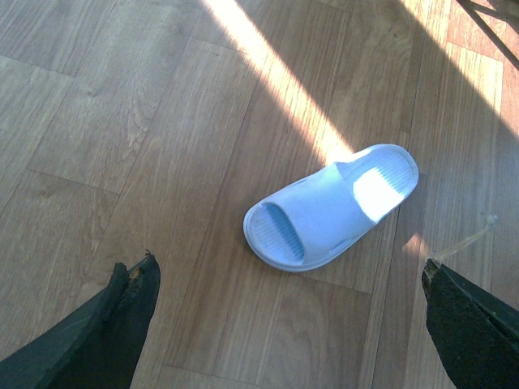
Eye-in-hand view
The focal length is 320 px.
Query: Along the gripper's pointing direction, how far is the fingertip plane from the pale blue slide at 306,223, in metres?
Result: 0.230 metres.
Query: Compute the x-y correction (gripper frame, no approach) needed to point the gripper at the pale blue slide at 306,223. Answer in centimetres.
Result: To line the gripper up with the pale blue slide at 306,223 in its own frame, it should move 4.6 centimetres right and 14.1 centimetres down.
